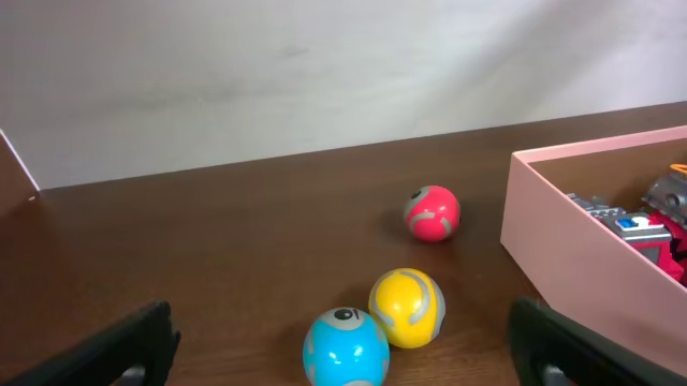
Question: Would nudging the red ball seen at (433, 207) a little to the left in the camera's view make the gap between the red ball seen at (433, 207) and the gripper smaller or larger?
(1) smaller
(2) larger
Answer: 1

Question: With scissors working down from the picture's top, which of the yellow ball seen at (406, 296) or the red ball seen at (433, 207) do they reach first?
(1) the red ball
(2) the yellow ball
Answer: 1

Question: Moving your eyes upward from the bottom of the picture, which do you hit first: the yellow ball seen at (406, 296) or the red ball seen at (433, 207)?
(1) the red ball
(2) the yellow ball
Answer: 2

